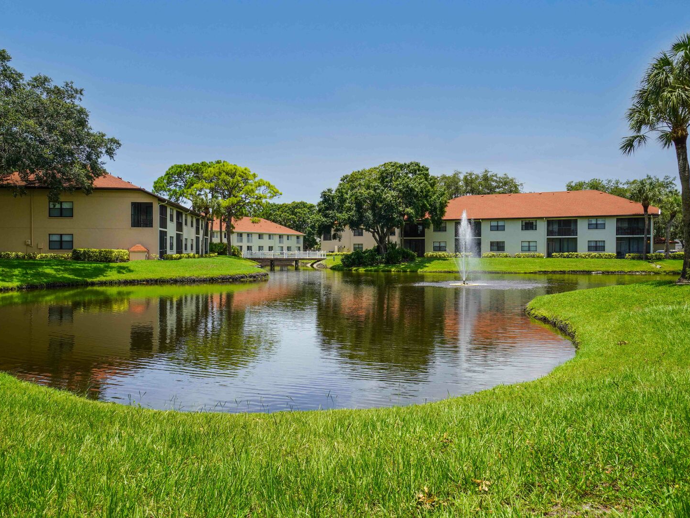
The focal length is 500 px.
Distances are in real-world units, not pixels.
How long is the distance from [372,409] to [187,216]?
56.4 metres

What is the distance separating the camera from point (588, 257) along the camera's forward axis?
60.1 metres

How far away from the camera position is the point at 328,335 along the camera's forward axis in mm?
15368

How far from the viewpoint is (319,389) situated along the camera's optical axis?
9.47 metres

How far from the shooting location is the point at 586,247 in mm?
63233

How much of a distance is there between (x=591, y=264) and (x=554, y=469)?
186 feet

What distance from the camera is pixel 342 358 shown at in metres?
12.2

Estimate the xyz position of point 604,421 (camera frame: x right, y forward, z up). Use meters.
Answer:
(2.55, 4.85, -1.60)

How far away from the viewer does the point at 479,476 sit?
383cm

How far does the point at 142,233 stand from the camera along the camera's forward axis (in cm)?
4665

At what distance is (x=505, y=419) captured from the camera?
532 centimetres

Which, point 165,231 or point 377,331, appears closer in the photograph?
point 377,331

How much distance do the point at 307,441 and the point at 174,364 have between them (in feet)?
24.0

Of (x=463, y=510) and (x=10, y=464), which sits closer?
(x=463, y=510)

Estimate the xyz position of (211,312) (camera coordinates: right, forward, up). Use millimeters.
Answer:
(-5418, 20621, -2193)

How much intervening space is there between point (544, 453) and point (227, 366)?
27.5 feet

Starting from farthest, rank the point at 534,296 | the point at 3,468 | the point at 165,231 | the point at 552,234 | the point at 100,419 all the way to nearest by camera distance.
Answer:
the point at 552,234 → the point at 165,231 → the point at 534,296 → the point at 100,419 → the point at 3,468

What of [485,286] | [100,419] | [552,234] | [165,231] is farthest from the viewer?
[552,234]

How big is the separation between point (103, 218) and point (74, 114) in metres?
10.9

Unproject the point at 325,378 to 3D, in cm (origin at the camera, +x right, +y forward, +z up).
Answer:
(-39, 1029, -244)

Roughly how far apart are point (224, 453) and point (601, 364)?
7432mm

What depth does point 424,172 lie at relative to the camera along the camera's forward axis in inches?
2419
